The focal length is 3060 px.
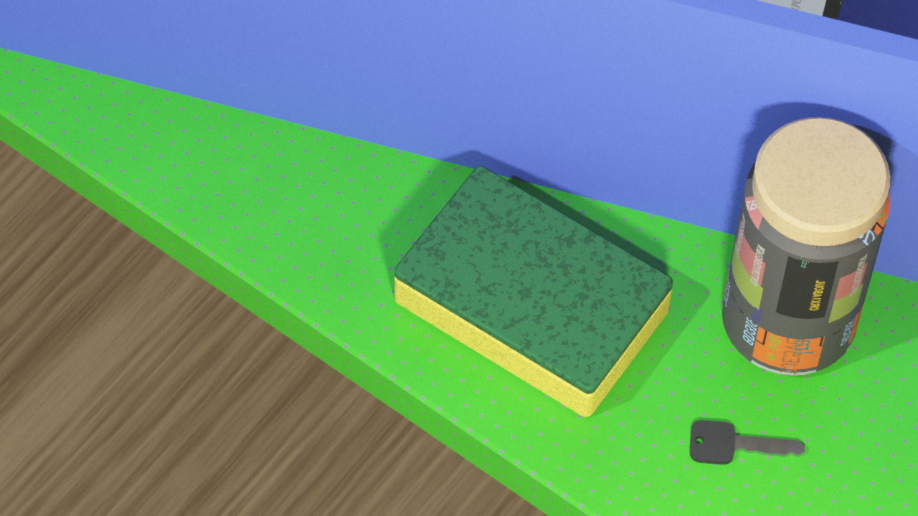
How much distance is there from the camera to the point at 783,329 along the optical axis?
1335mm

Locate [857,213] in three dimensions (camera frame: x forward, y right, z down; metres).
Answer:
(1.267, 0.165, -0.019)

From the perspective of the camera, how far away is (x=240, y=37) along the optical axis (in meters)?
1.39

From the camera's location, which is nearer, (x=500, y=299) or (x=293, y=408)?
(x=500, y=299)

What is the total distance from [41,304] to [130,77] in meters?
0.88

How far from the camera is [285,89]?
1.42 meters

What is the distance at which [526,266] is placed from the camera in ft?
4.49

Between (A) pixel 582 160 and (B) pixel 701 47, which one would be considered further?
(A) pixel 582 160

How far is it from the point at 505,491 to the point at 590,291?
881 millimetres

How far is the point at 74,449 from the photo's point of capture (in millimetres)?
2240

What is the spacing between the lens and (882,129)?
1305 mm

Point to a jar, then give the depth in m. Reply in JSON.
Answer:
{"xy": [805, 245], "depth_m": 1.278}

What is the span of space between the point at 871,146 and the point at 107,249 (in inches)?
44.50

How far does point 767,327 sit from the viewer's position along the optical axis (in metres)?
1.34

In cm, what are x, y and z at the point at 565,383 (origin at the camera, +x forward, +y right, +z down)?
(134.7, 4.7, 5.5)

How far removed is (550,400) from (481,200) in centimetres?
9.7

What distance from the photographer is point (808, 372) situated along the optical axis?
4.488ft

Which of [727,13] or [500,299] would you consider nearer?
[727,13]

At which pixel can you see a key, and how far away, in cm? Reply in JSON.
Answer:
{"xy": [729, 443], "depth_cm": 135.4}
